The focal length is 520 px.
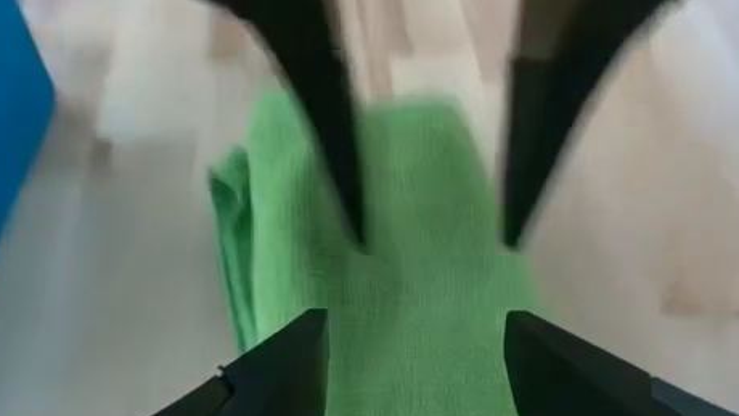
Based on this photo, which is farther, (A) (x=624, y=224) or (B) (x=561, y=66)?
(A) (x=624, y=224)

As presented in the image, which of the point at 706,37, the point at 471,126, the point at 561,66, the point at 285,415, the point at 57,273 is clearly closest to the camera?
the point at 285,415

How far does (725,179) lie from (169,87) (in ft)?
0.812

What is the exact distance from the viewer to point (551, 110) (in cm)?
12.1

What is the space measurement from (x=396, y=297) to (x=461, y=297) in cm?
2.2

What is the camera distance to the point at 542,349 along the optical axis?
85 mm

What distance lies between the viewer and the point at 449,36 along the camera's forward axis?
266 millimetres

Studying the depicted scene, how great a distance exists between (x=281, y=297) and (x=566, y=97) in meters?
0.096

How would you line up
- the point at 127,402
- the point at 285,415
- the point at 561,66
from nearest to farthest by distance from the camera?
the point at 285,415 < the point at 561,66 < the point at 127,402

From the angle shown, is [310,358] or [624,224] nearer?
[310,358]

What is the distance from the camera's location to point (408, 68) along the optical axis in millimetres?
252

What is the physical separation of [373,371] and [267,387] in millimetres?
91

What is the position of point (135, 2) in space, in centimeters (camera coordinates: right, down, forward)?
(-12.0, -10.5, 27.3)

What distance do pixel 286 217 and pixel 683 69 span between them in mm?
214

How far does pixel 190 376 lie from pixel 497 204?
0.122 m

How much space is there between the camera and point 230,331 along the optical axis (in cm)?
17.7

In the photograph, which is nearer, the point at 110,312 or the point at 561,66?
the point at 561,66

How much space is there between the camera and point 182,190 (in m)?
0.209

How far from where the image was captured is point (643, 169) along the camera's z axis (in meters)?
0.222

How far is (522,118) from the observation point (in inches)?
5.11

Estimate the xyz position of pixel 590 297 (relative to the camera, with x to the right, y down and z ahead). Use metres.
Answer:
(0.081, 0.033, 0.188)

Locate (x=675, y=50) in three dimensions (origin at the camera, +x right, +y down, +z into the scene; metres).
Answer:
(0.155, -0.079, 0.266)

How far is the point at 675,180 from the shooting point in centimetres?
22.0
